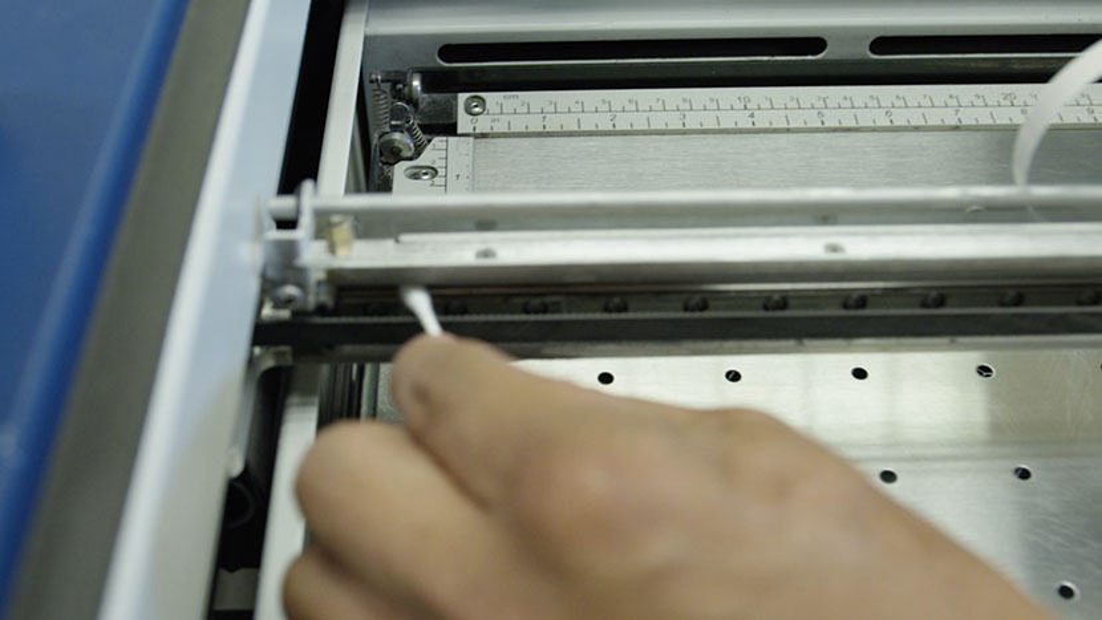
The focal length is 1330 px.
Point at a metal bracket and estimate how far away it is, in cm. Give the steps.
Pixel: (292, 256)
Edge pixels: (287, 308), (304, 181)
Apparent size = √((304 − 287)² + (308 − 181)²) = 128 px
Real size ≈ 3.6 cm
Distance = focal length × real size ÷ apparent size = 1330 × 3.6 ÷ 128 = 37.4 cm
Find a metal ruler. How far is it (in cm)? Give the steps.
Pixel: (437, 169)
Edge pixels: (393, 186), (472, 155)
Apparent size = √((472 − 393)² + (186 − 155)²) = 85 px
Real size ≈ 3.1 cm
Distance = focal length × real size ÷ apparent size = 1330 × 3.1 ÷ 85 = 48.5 cm
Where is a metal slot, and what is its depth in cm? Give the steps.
Pixel: (628, 51)
Edge pixels: (437, 53), (825, 45)
Apparent size = √((825 − 437)² + (53 − 45)²) = 388 px
Real size ≈ 15.5 cm
Distance = focal length × real size ÷ apparent size = 1330 × 15.5 ÷ 388 = 53.1 cm
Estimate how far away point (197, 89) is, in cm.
36.3
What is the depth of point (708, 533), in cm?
27.8
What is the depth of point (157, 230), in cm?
33.7
